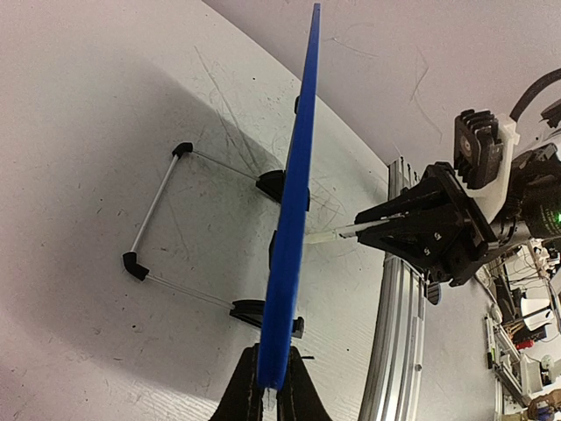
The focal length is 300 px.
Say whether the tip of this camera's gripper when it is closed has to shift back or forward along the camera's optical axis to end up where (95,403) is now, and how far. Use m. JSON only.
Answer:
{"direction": "forward", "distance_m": 0.058}

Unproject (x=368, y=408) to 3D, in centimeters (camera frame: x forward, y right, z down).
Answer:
(28.4, 11.3, 24.0)

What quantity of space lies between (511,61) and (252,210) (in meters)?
0.624

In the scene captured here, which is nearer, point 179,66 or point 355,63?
point 179,66

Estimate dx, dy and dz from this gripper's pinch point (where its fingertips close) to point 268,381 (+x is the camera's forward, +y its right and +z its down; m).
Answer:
(-0.034, -0.001, -0.012)

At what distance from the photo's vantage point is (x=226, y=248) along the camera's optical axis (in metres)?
0.289

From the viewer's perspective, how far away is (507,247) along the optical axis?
0.218 metres

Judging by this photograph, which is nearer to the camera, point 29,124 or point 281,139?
point 29,124

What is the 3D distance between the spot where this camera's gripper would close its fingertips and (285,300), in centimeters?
4.7

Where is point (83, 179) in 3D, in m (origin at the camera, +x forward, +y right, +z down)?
(0.228, -0.167, -0.023)

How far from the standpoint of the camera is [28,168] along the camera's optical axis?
0.197m

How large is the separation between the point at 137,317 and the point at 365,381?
0.275 metres

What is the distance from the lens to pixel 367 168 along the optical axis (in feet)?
1.896

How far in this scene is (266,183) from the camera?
1.152 ft

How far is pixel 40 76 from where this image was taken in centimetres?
23.6

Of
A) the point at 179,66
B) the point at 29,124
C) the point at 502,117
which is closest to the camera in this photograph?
the point at 502,117

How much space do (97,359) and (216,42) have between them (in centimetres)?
50.4

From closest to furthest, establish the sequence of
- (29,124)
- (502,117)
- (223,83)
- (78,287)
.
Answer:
(502,117) → (78,287) → (29,124) → (223,83)

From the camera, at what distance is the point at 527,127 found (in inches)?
20.33

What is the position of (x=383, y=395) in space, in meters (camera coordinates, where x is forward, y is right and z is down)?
(0.298, 0.136, 0.233)

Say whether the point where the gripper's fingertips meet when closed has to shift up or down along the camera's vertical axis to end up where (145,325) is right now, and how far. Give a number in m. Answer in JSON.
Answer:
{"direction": "down", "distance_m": 0.042}

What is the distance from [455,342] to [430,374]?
0.470ft

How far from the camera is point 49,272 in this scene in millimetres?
177

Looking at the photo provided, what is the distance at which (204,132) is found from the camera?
34.7 centimetres

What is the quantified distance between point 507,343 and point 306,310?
815 millimetres

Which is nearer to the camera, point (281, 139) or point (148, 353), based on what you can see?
point (148, 353)

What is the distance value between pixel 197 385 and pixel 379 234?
0.614 ft
